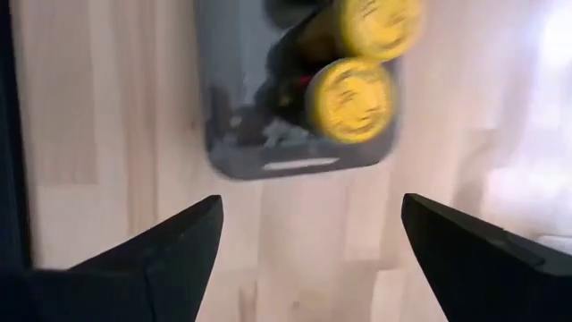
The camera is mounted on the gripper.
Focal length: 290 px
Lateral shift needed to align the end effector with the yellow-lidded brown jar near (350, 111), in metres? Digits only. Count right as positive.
0.026
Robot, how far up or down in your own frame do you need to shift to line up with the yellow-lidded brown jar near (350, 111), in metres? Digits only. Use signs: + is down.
-0.024
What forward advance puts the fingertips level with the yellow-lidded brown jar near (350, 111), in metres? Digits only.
0.066
